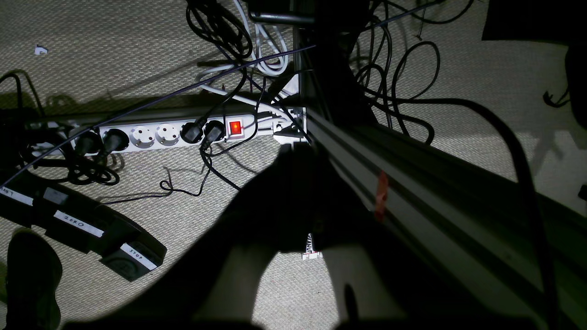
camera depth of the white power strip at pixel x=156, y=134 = 18 inches
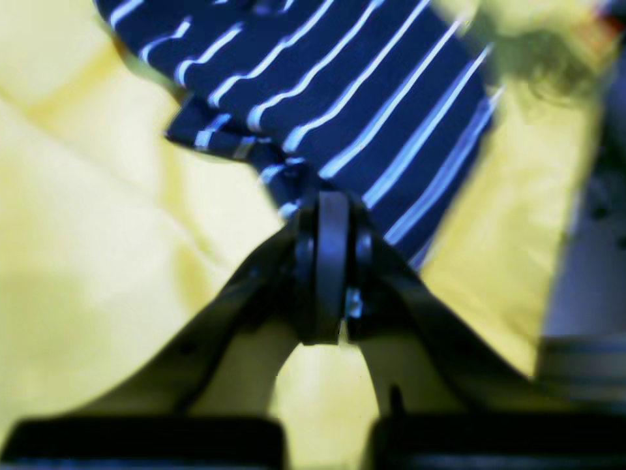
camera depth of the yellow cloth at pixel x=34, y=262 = 7 inches
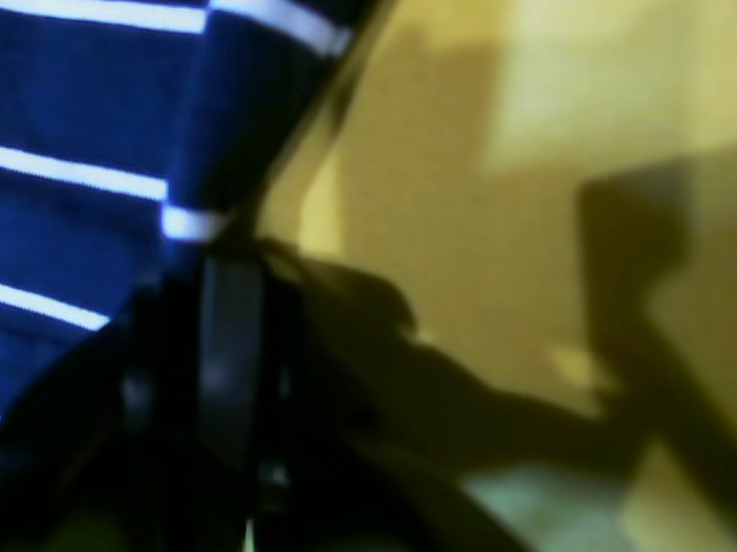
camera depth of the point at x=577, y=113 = 4 inches
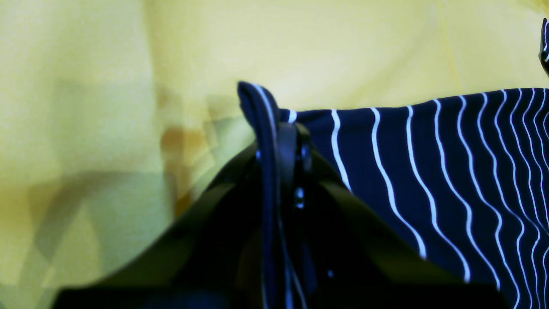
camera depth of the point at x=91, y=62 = 4 inches
